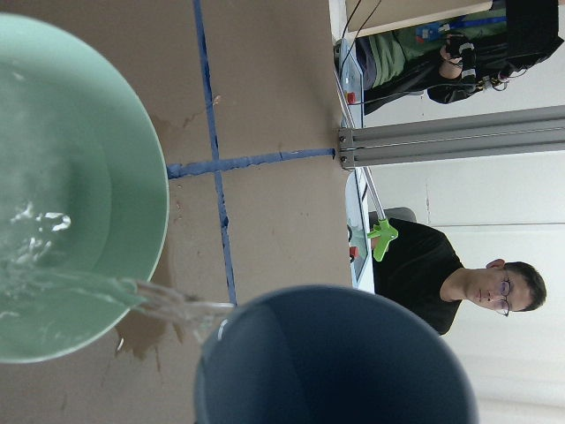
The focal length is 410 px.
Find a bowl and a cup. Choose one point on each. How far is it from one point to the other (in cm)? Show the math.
Bowl: at (151, 176), depth ≈ 20.0 cm
Cup: at (335, 363), depth ≈ 17.6 cm
Offset across the image ≈ 12.0 cm
Depth offset = 20.0 - 17.6 = 2.4 cm
Distance = √(offset across the image² + depth offset²) = √(12.0² + 2.4²) = 12.2 cm
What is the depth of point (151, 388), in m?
0.249
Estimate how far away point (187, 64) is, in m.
0.297
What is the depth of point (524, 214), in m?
2.288
